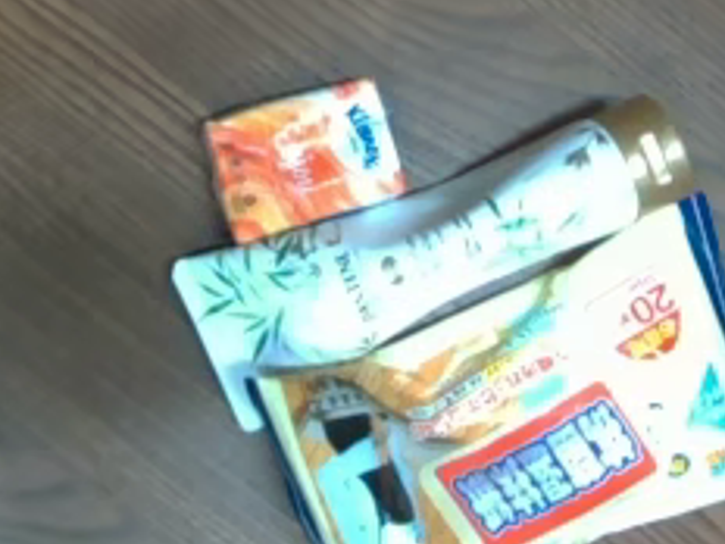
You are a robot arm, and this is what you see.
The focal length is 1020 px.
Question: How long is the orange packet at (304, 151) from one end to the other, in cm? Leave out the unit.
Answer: 7.3

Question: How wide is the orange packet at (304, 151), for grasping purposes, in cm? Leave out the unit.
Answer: 5.0

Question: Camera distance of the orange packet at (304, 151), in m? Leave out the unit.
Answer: 0.416

